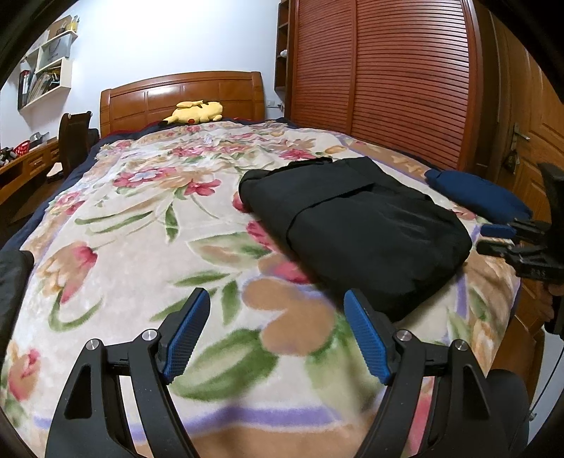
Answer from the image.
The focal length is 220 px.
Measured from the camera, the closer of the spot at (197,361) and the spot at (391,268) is the spot at (197,361).
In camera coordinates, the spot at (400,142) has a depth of 80.4 centimetres.
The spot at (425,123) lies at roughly 65.3 centimetres from the camera.
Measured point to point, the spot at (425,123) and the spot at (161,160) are 106.5 centimetres apart.
